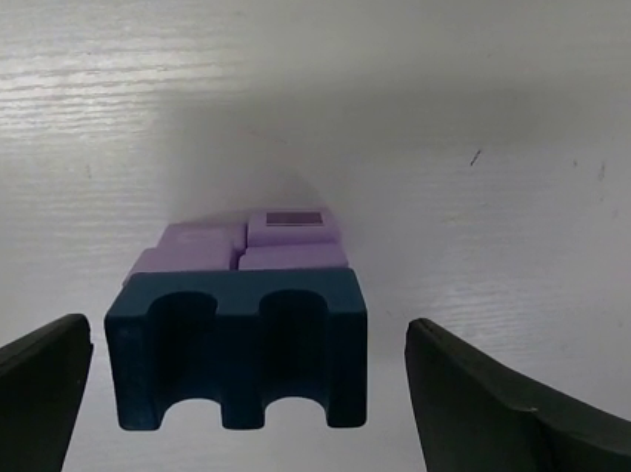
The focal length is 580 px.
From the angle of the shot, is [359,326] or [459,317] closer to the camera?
[359,326]

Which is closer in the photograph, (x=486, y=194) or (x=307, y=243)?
(x=307, y=243)

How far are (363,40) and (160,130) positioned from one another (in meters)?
0.07

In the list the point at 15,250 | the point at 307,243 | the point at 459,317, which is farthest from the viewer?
the point at 459,317

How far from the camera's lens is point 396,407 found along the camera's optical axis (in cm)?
24.2

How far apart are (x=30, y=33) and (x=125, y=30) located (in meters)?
0.03

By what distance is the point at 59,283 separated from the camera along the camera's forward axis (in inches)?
8.41

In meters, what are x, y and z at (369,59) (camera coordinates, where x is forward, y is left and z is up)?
(0.199, -0.018, 0.059)

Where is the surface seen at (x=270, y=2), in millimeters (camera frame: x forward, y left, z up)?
(191, 15, 76)

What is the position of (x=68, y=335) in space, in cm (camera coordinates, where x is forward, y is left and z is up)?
(13.0, 5.7, -2.3)

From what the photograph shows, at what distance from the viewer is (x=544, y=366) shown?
0.24 m

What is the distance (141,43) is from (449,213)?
0.12 meters

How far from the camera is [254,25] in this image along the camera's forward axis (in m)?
0.19

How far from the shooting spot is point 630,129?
214 mm

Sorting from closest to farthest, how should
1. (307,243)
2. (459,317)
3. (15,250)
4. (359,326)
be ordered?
(359,326) < (307,243) < (15,250) < (459,317)

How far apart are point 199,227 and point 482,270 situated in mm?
108

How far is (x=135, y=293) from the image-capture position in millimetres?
140

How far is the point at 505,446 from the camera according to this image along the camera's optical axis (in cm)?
8.8

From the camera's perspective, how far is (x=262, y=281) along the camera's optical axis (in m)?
0.15

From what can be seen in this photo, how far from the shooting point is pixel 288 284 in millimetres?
143

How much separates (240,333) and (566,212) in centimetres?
14.6
